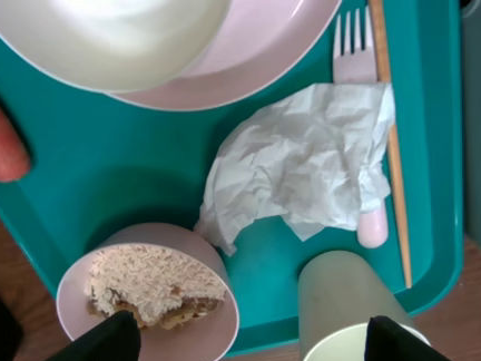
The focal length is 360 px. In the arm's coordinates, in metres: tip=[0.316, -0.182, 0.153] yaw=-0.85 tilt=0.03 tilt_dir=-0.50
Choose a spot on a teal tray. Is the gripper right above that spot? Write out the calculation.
Teal tray: at (90, 193)
Where the gripper would land: (247, 161)
Offset right in the picture ≈ -0.108 m
Offset up in the picture ≈ -0.032 m
Picture right, in the arm's axes = (cos(yaw), sin(yaw)) = (cos(-0.85), sin(-0.85)) = (0.660, -0.751)
Picture up, in the arm's axes = (-sin(yaw), cos(yaw)) = (0.751, 0.660)
Move = offset right * picture right + offset up * picture up = -0.108 * (0.660, -0.751) + (-0.032) * (0.751, 0.660) = (-0.095, 0.060) m
Goal = tip + move = (0.316, -0.182) + (-0.095, 0.060) = (0.221, -0.122) m
Distance to move = sqrt((-0.095)^2 + 0.060^2) = 0.112 m
Lined up (within 0.02 m)? 0.112 >= 0.02, so no
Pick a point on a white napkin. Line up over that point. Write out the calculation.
White napkin: at (295, 171)
Where the gripper would land: (247, 161)
Offset right in the picture ≈ 0.028 m
Offset up in the picture ≈ -0.003 m
Picture right, in the arm's axes = (cos(yaw), sin(yaw)) = (cos(-0.85), sin(-0.85)) = (0.660, -0.751)
Picture up, in the arm's axes = (-sin(yaw), cos(yaw)) = (0.751, 0.660)
Move = offset right * picture right + offset up * picture up = 0.028 * (0.660, -0.751) + (-0.003) * (0.751, 0.660) = (0.016, -0.023) m
Goal = tip + move = (0.316, -0.182) + (0.016, -0.023) = (0.332, -0.205) m
Distance to move = sqrt(0.016^2 + (-0.023)^2) = 0.028 m
Lined up already (within 0.02 m)? 0.028 >= 0.02, so no
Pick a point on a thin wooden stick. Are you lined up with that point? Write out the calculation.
Thin wooden stick: at (402, 235)
Where the gripper would land: (247, 161)
Offset right in the picture ≈ 0.114 m
Offset up in the picture ≈ -0.063 m
Picture right, in the arm's axes = (cos(yaw), sin(yaw)) = (cos(-0.85), sin(-0.85)) = (0.660, -0.751)
Picture up, in the arm's axes = (-sin(yaw), cos(yaw)) = (0.751, 0.660)
Move = offset right * picture right + offset up * picture up = 0.114 * (0.660, -0.751) + (-0.063) * (0.751, 0.660) = (0.028, -0.127) m
Goal = tip + move = (0.316, -0.182) + (0.028, -0.127) = (0.344, -0.309) m
Distance to move = sqrt(0.028^2 + (-0.127)^2) = 0.130 m
Lined up (within 0.02 m)? 0.130 >= 0.02, so no
